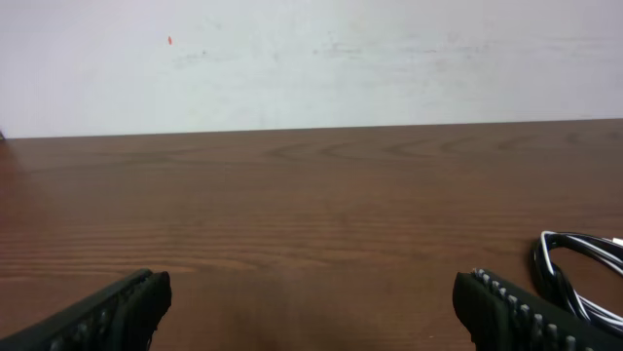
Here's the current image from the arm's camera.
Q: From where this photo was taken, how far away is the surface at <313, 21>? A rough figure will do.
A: 0.53 m.
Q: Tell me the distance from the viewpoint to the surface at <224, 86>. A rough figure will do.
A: 0.57 m.
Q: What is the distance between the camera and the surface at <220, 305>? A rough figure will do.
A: 0.28 m.
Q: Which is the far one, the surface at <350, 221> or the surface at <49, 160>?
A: The surface at <49, 160>.
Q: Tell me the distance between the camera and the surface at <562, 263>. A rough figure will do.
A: 0.32 m.
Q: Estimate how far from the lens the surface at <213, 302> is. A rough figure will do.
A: 0.28 m.
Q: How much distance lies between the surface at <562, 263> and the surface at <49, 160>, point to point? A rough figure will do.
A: 0.73 m.
